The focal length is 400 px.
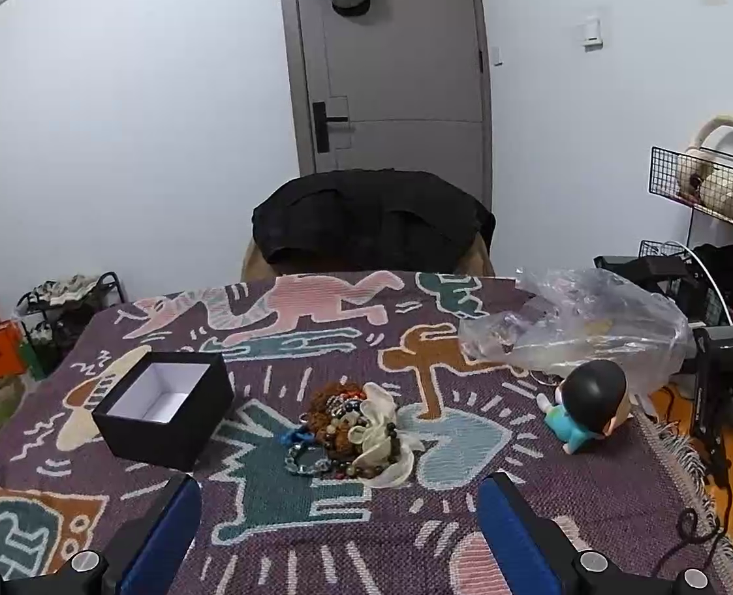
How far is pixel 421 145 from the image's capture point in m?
1.741

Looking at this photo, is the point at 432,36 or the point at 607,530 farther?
the point at 432,36

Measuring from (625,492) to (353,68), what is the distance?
1.774m

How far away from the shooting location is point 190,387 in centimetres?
41.7

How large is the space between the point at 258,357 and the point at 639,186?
3.130 feet

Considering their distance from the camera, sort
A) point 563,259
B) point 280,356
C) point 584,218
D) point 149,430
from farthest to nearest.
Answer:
point 563,259
point 584,218
point 280,356
point 149,430

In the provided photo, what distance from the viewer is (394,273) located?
63.6cm

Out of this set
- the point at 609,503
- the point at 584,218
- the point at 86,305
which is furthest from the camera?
the point at 86,305

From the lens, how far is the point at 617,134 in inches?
33.70

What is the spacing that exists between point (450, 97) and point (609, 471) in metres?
1.745

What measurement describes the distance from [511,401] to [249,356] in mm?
320

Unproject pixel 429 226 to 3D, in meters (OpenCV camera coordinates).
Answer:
(0.124, -0.142, 0.776)

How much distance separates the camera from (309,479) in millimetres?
310

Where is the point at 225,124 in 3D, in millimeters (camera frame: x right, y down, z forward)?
(-604, -803, 1615)

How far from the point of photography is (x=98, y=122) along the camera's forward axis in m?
1.492

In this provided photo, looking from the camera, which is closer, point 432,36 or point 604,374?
point 604,374

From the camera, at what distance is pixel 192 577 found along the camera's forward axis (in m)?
0.217

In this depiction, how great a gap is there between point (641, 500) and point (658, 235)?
2.484 feet

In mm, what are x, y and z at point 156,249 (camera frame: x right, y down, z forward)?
(-1022, -274, 1798)

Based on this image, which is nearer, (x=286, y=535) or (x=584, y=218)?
(x=286, y=535)

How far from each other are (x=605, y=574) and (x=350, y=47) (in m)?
1.874

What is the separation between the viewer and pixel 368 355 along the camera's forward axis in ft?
1.573

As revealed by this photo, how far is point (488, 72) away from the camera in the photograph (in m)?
1.596
